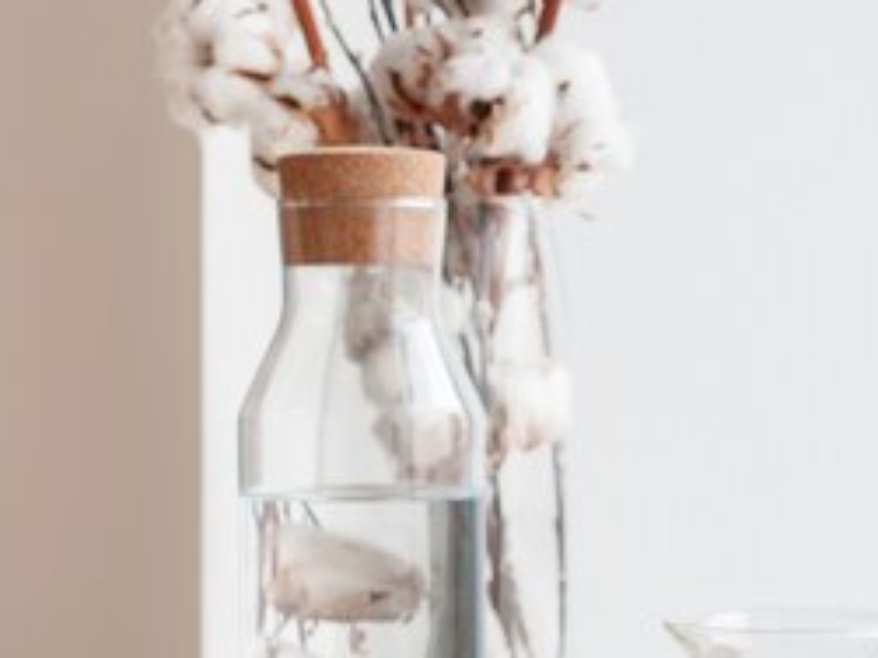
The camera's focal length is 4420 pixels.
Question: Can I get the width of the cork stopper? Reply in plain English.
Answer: A grasp on the cork stopper requires a jaw opening of about 0.2 ft.

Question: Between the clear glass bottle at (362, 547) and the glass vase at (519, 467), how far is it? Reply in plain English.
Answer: Measured in 3D, the distance from the glass vase at (519, 467) to the clear glass bottle at (362, 547) is 0.5 ft.

